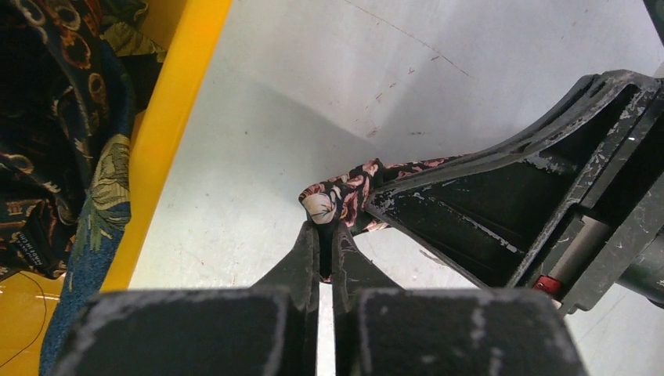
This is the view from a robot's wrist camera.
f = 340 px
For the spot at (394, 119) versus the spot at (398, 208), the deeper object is the spot at (394, 119).
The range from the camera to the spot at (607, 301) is 33 centimetres.
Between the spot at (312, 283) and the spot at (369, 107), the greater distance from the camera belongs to the spot at (369, 107).
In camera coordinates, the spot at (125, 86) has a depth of 11 centimetres.
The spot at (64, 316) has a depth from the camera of 9 centimetres.
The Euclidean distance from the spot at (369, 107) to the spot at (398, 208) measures 6 centimetres.
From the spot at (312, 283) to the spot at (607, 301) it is 38 centimetres.
